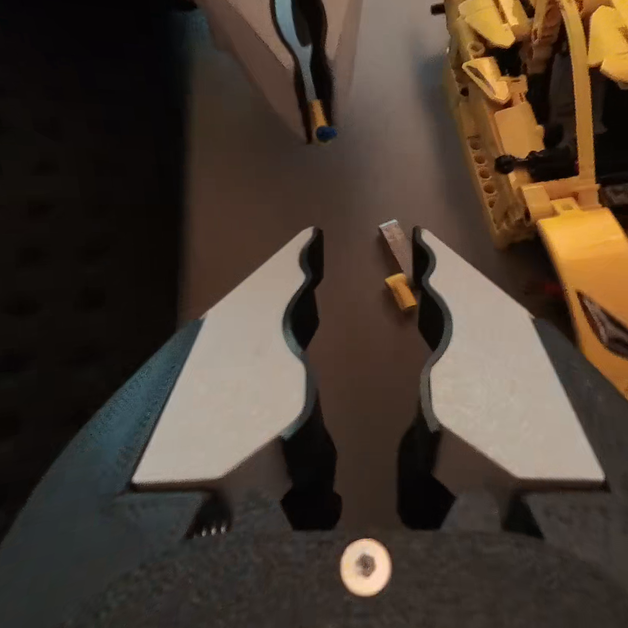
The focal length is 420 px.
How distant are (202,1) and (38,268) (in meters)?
0.118

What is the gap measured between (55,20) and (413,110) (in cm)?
18.7

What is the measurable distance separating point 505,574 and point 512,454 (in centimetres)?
2.0

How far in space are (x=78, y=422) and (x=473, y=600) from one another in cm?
15.2

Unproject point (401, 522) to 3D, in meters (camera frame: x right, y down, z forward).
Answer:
(0.033, 0.073, 0.154)

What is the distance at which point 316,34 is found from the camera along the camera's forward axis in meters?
0.143

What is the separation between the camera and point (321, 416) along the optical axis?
0.166 metres

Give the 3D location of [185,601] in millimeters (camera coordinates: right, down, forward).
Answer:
(-13, 31, 53)

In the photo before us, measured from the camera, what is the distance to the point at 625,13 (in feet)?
0.387

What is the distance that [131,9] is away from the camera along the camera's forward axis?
0.740 ft

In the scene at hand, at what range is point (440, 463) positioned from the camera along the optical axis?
0.072 metres

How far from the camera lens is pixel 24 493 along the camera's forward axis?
0.159 metres

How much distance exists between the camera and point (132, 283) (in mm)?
182

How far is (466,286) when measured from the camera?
9.9cm

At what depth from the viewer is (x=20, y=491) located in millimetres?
159

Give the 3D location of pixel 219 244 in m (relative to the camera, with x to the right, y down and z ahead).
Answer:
(-0.041, -0.033, 0.198)
